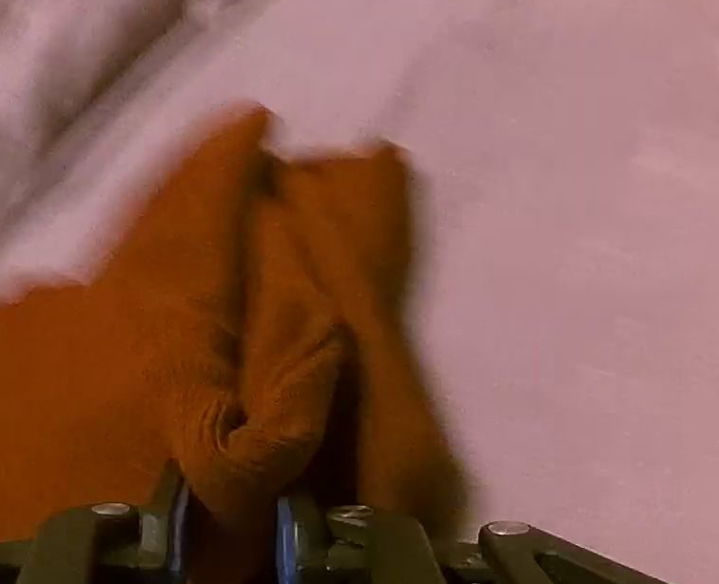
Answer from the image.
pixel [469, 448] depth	17.3 cm
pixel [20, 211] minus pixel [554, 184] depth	37.8 cm
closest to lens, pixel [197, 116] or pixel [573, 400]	pixel [573, 400]
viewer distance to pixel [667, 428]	14.2 cm
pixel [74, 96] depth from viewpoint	54.1 cm
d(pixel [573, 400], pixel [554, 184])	7.3 cm
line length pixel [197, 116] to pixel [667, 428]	35.7 cm
